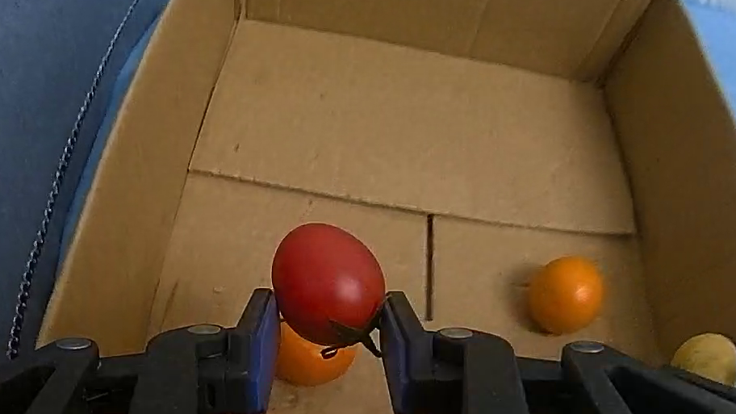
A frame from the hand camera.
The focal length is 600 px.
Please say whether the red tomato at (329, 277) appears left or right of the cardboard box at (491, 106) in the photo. Left.
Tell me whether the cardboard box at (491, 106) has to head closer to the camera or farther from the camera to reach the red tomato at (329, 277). Closer.
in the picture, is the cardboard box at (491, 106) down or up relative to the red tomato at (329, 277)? Up.
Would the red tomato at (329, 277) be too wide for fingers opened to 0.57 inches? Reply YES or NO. YES.
